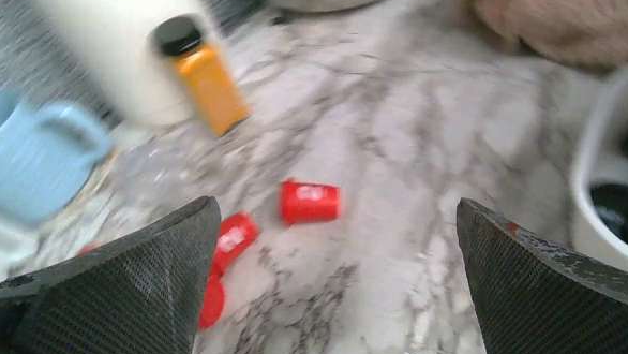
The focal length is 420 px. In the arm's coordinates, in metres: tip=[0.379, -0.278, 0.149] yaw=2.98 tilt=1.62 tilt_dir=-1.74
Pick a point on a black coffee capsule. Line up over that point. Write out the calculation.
Black coffee capsule: at (621, 203)
Where the gripper would land: (372, 343)
Gap right in the image ≈ 0.156 m
Gap up in the image ≈ 0.060 m
Image right, in the arm's axes = (cos(yaw), sin(yaw)) = (cos(2.98), sin(2.98)) = (-0.987, 0.161)
Image up, in the arm's axes = (-sin(yaw), cos(yaw)) = (-0.161, -0.987)
Move = gap right * image right + gap up * image up = 0.156 * (-0.987, 0.161) + 0.060 * (-0.161, -0.987) = (-0.164, -0.034) m
Goal = tip + move = (0.379, -0.278) + (-0.164, -0.034) = (0.215, -0.312) m
Distance to move = sqrt((-0.164)^2 + (-0.034)^2) = 0.167 m
Lined up before the move (within 0.02 m)? 0.167 >= 0.02, so no
